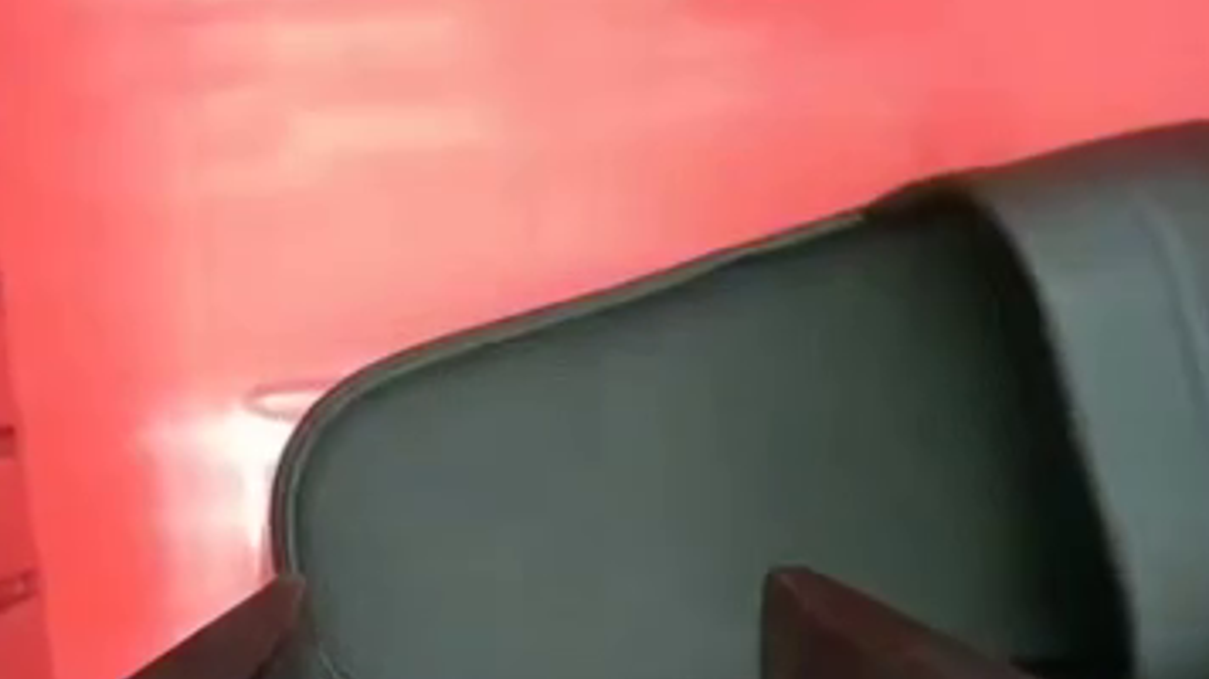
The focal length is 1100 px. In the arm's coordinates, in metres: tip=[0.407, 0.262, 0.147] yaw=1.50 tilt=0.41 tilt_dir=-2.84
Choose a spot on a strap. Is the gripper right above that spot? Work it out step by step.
Strap: at (1200, 239)
Going straight down, the gripper lands at: (589, 551)
Gap right in the image ≈ 0.100 m
Gap up in the image ≈ 0.052 m
Image right, in the arm's axes = (cos(yaw), sin(yaw)) = (cos(1.50), sin(1.50)) = (0.071, 0.997)
Image up, in the arm's axes = (-sin(yaw), cos(yaw)) = (-0.997, 0.071)
Move = gap right × image right + gap up × image up = 0.100 × (0.071, 0.997) + 0.052 × (-0.997, 0.071) = (-0.045, 0.103) m
New position = tip + move = (0.407, 0.262) + (-0.045, 0.103) = (0.362, 0.365) m
Length of the move = √((-0.045)² + 0.103²) = 0.112 m
Lined up (within 0.02 m)? 0.112 ≥ 0.02, so no
